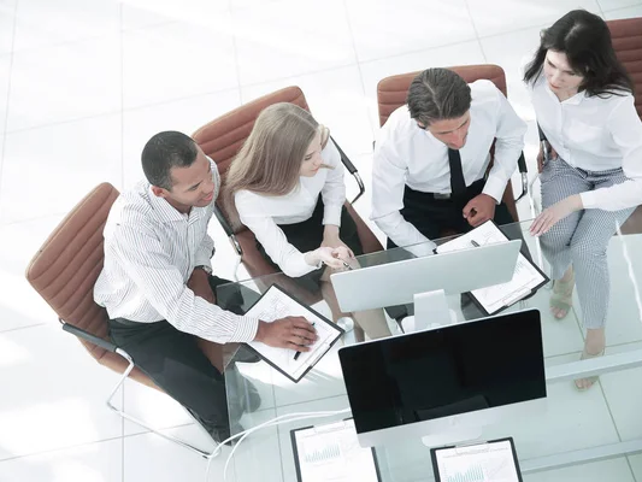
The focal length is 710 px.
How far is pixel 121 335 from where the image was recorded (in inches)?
102

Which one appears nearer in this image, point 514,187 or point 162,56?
point 514,187

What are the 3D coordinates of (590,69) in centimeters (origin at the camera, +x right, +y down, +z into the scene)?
(89, -56, 234)

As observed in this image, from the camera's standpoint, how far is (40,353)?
3358 mm

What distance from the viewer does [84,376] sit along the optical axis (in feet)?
10.7

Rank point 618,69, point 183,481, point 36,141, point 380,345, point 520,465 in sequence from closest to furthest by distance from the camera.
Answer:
1. point 380,345
2. point 520,465
3. point 618,69
4. point 183,481
5. point 36,141

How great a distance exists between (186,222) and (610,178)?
1.56 m

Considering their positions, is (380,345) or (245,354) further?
(245,354)

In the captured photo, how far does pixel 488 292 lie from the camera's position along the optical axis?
223cm

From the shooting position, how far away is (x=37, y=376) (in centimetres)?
330

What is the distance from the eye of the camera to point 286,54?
13.8 feet

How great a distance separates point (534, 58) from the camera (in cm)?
254

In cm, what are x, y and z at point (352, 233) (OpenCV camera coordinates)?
(12, -3, 282)

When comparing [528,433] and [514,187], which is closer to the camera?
[528,433]

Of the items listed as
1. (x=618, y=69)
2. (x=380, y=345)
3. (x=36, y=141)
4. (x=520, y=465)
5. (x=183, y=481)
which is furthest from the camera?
(x=36, y=141)

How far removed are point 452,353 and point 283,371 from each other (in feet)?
2.14

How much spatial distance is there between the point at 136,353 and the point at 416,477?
44.2 inches

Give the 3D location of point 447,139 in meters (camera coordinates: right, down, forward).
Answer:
(0.42, -0.34, 2.36)

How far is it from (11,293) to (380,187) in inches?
81.0

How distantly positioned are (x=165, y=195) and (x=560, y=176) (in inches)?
58.8

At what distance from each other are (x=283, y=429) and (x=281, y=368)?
0.19m

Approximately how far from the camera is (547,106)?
8.51ft

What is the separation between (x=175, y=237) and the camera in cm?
250
